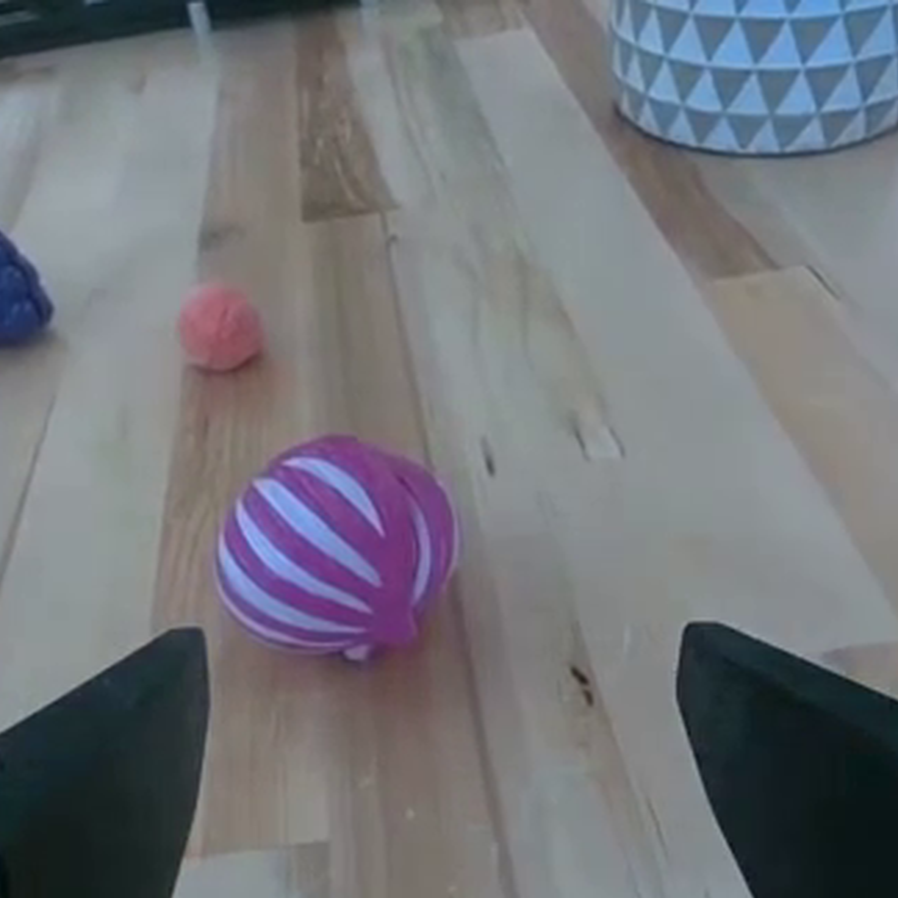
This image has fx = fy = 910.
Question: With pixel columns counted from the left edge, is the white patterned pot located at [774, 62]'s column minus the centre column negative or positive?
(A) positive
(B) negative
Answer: A

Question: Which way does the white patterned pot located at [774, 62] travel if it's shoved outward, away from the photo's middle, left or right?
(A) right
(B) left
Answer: A

